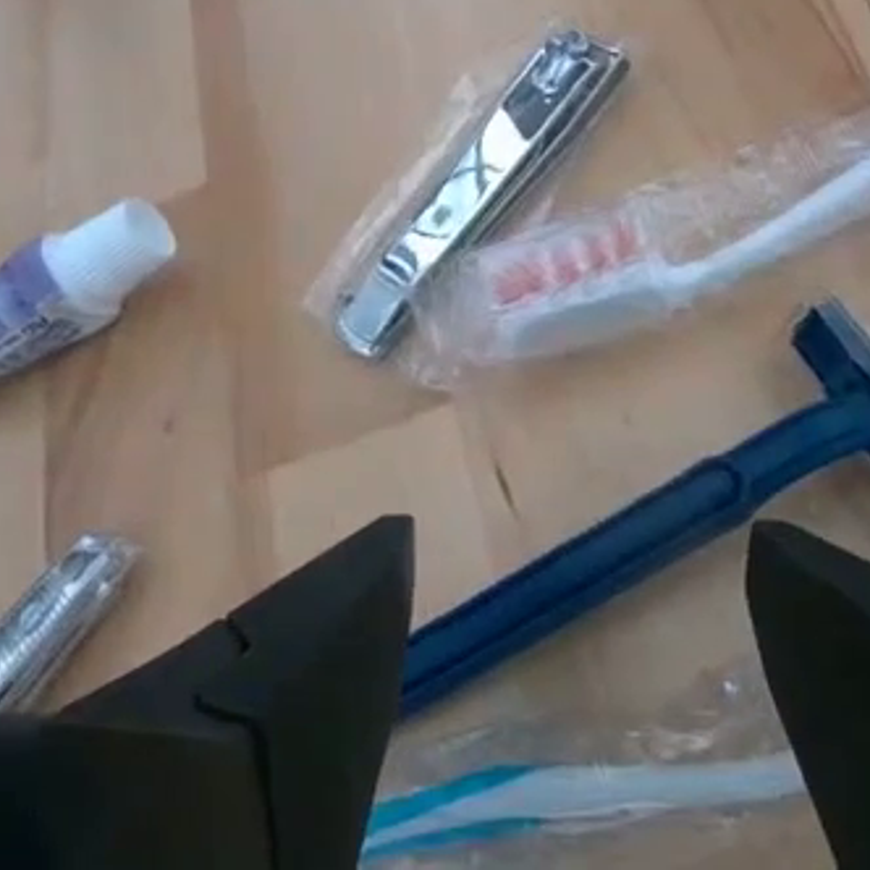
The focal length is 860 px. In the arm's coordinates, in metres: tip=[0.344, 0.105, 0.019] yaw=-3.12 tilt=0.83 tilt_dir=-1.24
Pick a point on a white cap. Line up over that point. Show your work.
White cap: at (113, 250)
Spot straight below the gripper: (629, 580)
Gap right in the image: about -0.102 m
Gap up in the image: about 0.073 m
Image right, in the arm's axes = (cos(yaw), sin(yaw)) = (cos(-3.12), sin(-3.12)) = (-1.000, -0.022)
Image up, in the arm's axes = (-sin(yaw), cos(yaw)) = (0.022, -1.000)
Move = gap right * image right + gap up * image up = -0.102 * (-1.000, -0.022) + 0.073 * (0.022, -1.000) = (0.104, -0.071) m
Target = tip + move = (0.344, 0.105) + (0.104, -0.071) = (0.448, 0.034) m
Distance to move = sqrt(0.104^2 + (-0.071)^2) = 0.126 m
Already lined up (within 0.02 m)? 0.126 >= 0.02, so no
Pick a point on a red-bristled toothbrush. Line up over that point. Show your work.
Red-bristled toothbrush: at (572, 289)
Spot straight below the gripper: (629, 580)
Gap right in the image: about -0.007 m
Gap up in the image: about 0.050 m
Image right, in the arm's axes = (cos(yaw), sin(yaw)) = (cos(-3.12), sin(-3.12)) = (-1.000, -0.022)
Image up, in the arm's axes = (-sin(yaw), cos(yaw)) = (0.022, -1.000)
Move = gap right * image right + gap up * image up = -0.007 * (-1.000, -0.022) + 0.050 * (0.022, -1.000) = (0.008, -0.050) m
Target = tip + move = (0.344, 0.105) + (0.008, -0.050) = (0.352, 0.055) m
Distance to move = sqrt(0.008^2 + (-0.050)^2) = 0.051 m
Already lined up (within 0.02 m)? 0.051 >= 0.02, so no
